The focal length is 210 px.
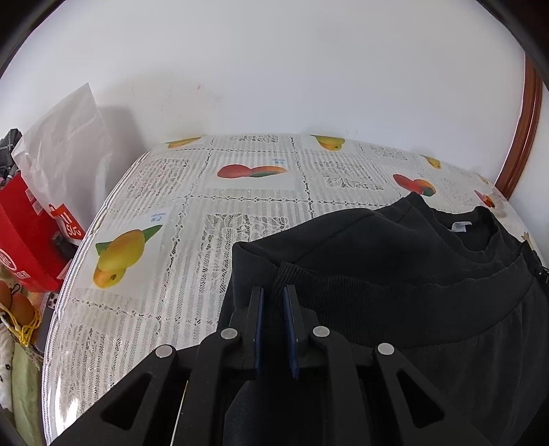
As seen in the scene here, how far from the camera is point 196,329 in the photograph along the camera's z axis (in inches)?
5.03

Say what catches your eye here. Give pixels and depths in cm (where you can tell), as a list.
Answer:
- red bag (24, 233)
- white label (460, 226)
- black sweatshirt (395, 261): 14.7 cm
- fruit-print tablecloth (178, 240): 17.6 cm

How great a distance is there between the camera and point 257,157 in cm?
27.3

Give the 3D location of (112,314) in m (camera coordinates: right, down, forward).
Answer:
(-0.125, 0.061, 0.125)

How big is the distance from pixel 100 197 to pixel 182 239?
0.820 ft

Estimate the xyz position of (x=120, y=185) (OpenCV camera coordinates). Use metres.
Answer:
(-0.212, -0.073, 0.237)

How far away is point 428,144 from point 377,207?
0.976ft

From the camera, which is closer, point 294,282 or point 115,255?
point 294,282

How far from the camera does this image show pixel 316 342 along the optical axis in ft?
0.23

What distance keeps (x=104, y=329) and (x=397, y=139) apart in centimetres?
51.0

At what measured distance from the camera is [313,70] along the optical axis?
251 millimetres

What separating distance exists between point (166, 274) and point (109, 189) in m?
0.26

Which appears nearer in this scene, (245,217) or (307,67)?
(245,217)

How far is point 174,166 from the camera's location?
260mm

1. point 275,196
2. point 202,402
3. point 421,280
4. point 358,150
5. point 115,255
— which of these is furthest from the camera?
point 358,150

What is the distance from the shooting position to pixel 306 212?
205 millimetres

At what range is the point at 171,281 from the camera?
0.491 ft

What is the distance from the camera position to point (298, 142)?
1.017 feet
